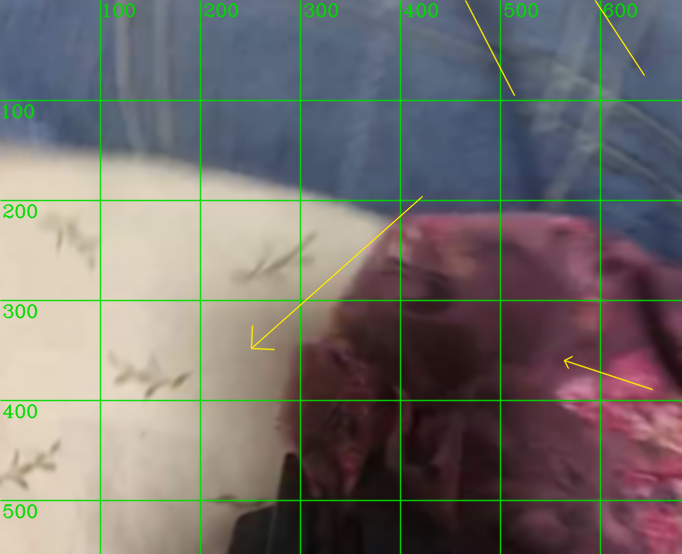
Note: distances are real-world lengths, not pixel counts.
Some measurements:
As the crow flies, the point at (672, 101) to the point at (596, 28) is 1.4 inches.
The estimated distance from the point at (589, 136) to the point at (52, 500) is 7.3 inches.
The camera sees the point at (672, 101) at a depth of 5.2 inches.
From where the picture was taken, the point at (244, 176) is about 6.6 inches away.
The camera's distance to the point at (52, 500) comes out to 4.1 inches.
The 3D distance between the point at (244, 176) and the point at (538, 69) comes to 3.9 inches.
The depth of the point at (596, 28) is 4.9 inches.
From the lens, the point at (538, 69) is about 5.4 inches away.
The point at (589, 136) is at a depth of 5.7 inches.
